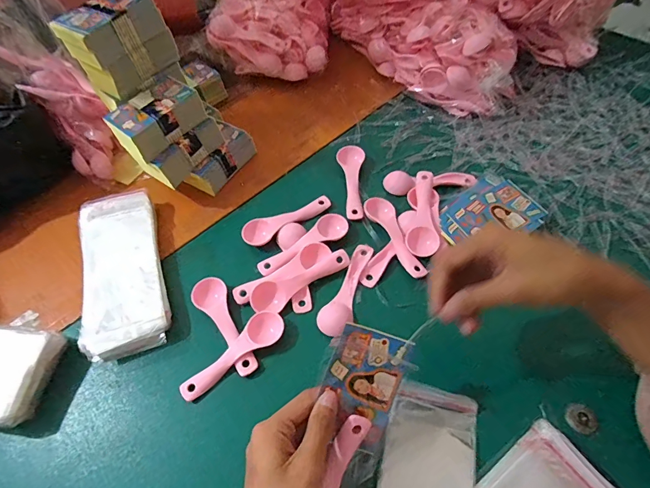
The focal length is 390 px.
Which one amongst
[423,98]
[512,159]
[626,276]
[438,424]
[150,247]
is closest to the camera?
[626,276]

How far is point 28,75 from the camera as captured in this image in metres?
0.498

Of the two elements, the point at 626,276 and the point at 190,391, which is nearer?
the point at 626,276

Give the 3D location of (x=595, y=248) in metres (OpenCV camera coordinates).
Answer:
(0.289, 0.005, 0.419)

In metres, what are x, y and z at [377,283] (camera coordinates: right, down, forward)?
(0.056, 0.043, 0.423)

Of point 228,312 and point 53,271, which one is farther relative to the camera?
point 53,271

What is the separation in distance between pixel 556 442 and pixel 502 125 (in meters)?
0.392

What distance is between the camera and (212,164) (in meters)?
0.493

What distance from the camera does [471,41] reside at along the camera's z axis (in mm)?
539

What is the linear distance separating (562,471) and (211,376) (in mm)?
304

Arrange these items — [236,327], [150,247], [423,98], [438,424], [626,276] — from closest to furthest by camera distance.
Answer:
[626,276] → [438,424] → [236,327] → [150,247] → [423,98]

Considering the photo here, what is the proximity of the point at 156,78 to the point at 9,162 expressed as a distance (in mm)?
219

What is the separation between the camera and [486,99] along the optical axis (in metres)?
0.533

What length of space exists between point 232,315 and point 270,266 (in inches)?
2.66

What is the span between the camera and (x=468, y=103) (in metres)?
0.540

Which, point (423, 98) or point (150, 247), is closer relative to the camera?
point (150, 247)

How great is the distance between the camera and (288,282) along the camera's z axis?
41.6 cm

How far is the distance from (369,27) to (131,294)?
521 mm

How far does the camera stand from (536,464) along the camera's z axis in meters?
0.309

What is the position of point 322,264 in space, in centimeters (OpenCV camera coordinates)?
(-0.3, 2.2, 42.7)

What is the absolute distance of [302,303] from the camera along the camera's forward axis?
416 mm

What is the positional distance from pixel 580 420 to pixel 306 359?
241 mm

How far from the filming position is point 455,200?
464mm
